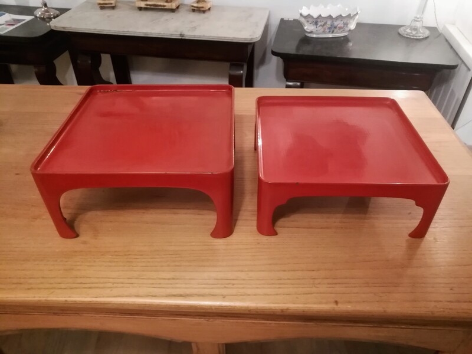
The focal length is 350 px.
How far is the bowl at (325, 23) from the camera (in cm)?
166.5
